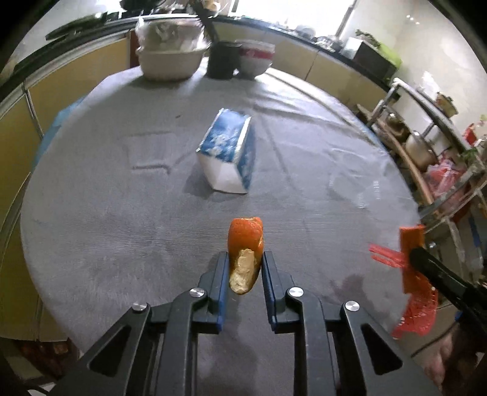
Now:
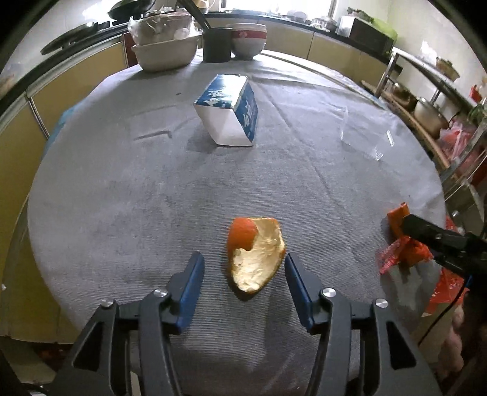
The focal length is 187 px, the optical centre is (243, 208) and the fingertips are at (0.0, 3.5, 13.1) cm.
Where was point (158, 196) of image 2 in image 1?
[158, 241]
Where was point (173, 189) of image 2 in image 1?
[172, 234]
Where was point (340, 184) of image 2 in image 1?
[323, 236]
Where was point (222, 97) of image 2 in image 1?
[224, 146]
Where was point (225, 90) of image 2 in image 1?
[228, 135]
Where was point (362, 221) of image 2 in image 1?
[337, 272]
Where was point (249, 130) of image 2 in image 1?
[245, 180]
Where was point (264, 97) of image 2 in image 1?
[263, 134]
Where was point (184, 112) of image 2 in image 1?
[183, 143]
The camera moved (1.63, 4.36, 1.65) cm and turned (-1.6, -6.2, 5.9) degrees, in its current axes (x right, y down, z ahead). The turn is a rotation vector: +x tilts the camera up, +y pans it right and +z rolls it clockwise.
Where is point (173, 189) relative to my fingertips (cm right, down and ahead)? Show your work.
In image 1: (172, 234)
Lens distortion: too large to triangulate
Depth ≈ 15.9 cm
Right of the camera ≈ -6.3 cm
Down from the camera ≈ -1.8 cm
Offset = (right, down, depth) - fingertips = (-6.3, -1.8, 15.9) - (0.0, 3.5, 13.1) = (-6.3, -5.3, 2.8) cm
If I closed now, would that point be between the fingertips? no
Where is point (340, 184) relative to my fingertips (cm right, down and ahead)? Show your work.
In image 1: (323, 236)
Lens distortion: too large to triangulate
Depth ≈ 18.4 cm
Right of the camera ≈ 10.7 cm
Down from the camera ≈ -2.7 cm
Offset = (right, down, depth) - fingertips = (10.7, -2.7, 18.4) - (0.0, 3.5, 13.1) = (10.7, -6.2, 5.3) cm
If I closed now, would that point be between the fingertips? no
